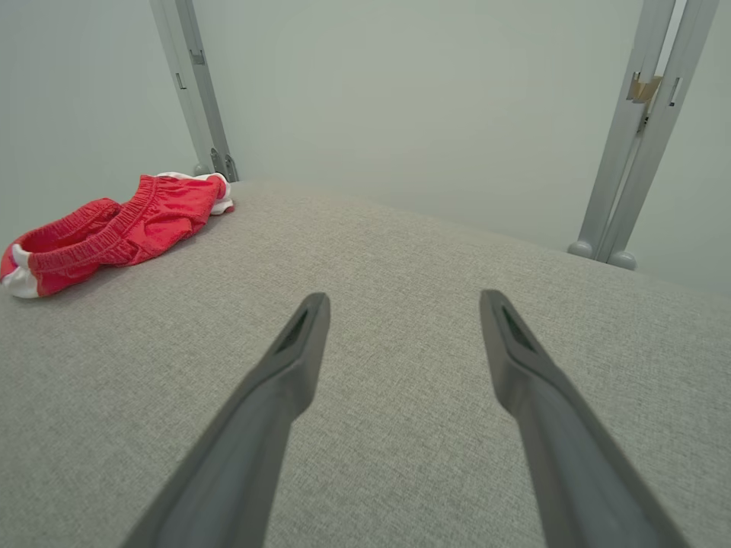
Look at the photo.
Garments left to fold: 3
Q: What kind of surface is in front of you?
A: A flat, speckled grey surface
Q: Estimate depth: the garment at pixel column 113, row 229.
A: about 37.5 cm
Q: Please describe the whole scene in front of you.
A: A red and white piece of clothing lies crumpled on a speckled grey surface, over on the left. Pale panels with upright grey posts stand behind it. My two grey gripper fingers reach in from the bottom, open and holding nothing.
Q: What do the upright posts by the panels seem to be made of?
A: They seem to be made of metal.
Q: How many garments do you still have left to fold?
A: 3 garments
